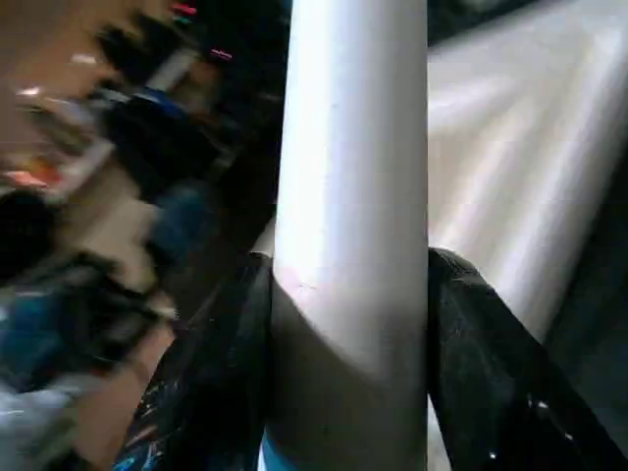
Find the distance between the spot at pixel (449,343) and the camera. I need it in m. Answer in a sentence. It's roughly 0.080 m from the lens.
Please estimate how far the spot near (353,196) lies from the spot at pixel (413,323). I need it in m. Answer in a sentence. It's about 0.030 m.
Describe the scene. A smooth white cylindrical object fills the middle of the view, between two shiny black gripper fingers. Behind it on the right is a blurry pale surface beside a dark area. On the left is a blurry, cluttered background with dark and blue items over a brownish floor.
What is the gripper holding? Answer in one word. Cylinder
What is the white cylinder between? The white cylinder is between the two black gripper fingers.
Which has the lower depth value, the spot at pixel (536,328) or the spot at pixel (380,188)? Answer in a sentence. The spot at pixel (380,188) is in front.
